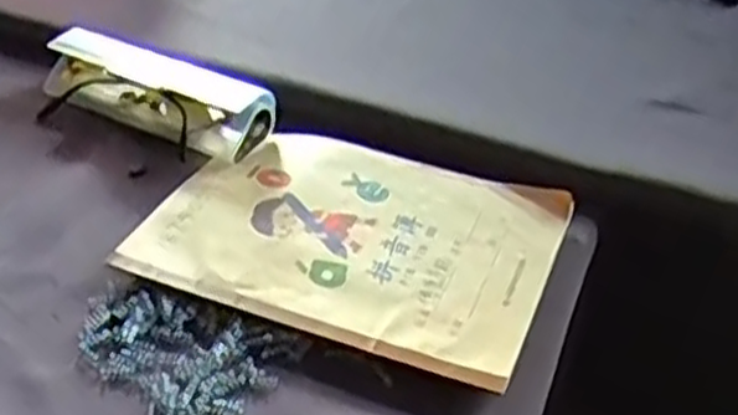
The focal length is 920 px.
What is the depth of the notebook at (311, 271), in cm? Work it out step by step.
Opposite edges: (117, 244), (514, 371)
Physical span ≈ 21.8 cm
Span in the image = √((514 − 117)² + (371 − 244)²) = 417 px
Depth = focal length × physical span ÷ span in the image = 920 × 21.8 ÷ 417 = 48.1 cm
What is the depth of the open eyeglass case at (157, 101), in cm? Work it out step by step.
Opposite edges: (49, 71), (274, 127)
Physical span ≈ 14.1 cm
Span in the image = √((274 − 49)² + (127 − 71)²) = 232 px
Depth = focal length × physical span ÷ span in the image = 920 × 14.1 ÷ 232 = 55.9 cm
